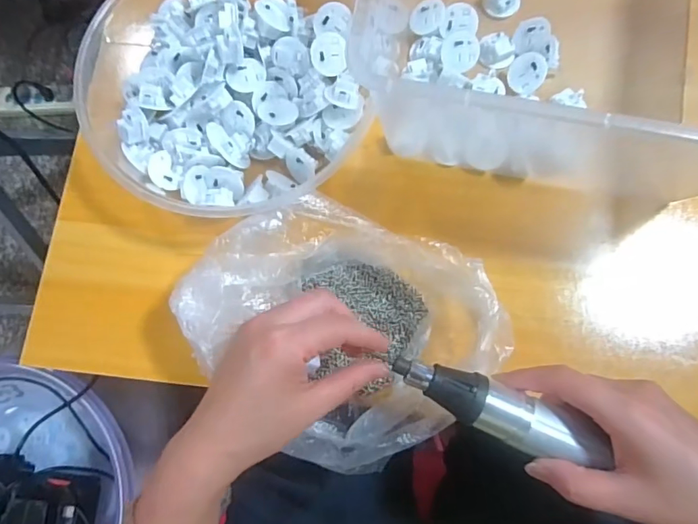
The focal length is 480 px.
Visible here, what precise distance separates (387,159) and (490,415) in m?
0.229

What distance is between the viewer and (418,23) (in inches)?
17.47

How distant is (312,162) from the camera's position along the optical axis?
39.4 cm

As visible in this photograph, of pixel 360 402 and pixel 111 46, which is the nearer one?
pixel 360 402

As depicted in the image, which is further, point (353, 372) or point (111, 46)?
point (111, 46)

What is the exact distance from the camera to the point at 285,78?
0.416 meters

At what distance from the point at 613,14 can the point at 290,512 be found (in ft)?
1.781

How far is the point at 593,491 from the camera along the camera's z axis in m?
0.264

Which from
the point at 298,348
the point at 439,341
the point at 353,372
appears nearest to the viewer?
the point at 298,348

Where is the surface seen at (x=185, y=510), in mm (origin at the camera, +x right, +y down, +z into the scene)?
(-89, 135, 262)

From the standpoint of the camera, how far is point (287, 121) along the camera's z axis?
40.8cm

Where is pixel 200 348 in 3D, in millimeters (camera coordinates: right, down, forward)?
(-98, 57, 317)

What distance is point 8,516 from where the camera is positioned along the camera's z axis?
0.519 metres

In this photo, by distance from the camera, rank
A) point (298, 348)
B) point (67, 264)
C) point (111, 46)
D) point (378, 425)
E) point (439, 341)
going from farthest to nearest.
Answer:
point (111, 46), point (67, 264), point (439, 341), point (378, 425), point (298, 348)

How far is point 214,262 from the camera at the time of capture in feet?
1.099

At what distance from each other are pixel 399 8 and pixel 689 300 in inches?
14.09

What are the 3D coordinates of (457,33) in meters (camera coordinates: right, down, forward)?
(0.097, -0.204, 0.429)

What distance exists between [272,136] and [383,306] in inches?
6.72

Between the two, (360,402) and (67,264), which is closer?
(360,402)

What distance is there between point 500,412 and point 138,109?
0.363 m

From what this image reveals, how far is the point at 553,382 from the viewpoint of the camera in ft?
0.944

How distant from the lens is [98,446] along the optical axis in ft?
1.877

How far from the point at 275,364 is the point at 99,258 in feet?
0.826
